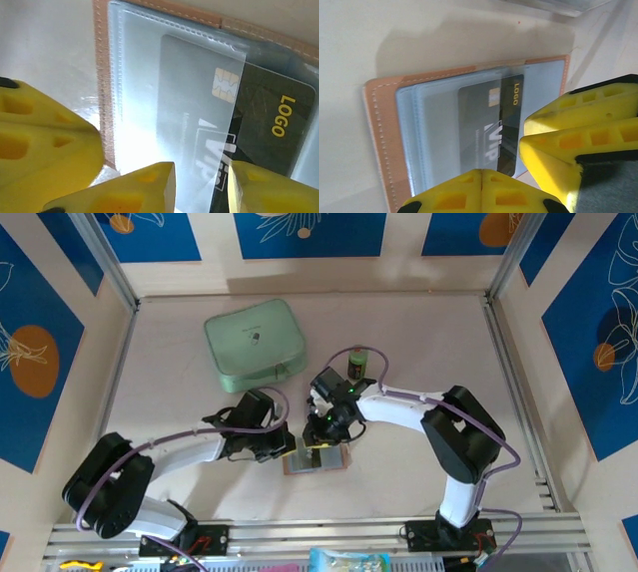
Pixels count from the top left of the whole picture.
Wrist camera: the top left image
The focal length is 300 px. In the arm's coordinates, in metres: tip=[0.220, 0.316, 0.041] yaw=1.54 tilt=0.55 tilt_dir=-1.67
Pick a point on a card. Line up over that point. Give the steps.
Card: pixel (276, 107)
Where the gripper would land: (228, 144)
Gap right in the image ~ 0.015 m
Gap up in the image ~ 0.020 m
Image right, in the arm's axes = (cos(yaw), sin(yaw)) = (cos(1.54), sin(1.54)) = (0.031, 1.000)
Image up, in the arm's axes = (-sin(yaw), cos(yaw)) = (-1.000, 0.031)
Move = gap right * image right + gap up * image up = 0.015 * (0.031, 1.000) + 0.020 * (-1.000, 0.031) = (-0.020, 0.016) m
Target = tip + move = (0.220, 0.316) + (-0.020, 0.016) = (0.200, 0.332) m
Length of the move = sqrt((-0.020)**2 + 0.016**2) = 0.026 m
Lined up before moving (within 0.02 m)? 0.026 >= 0.02, so no
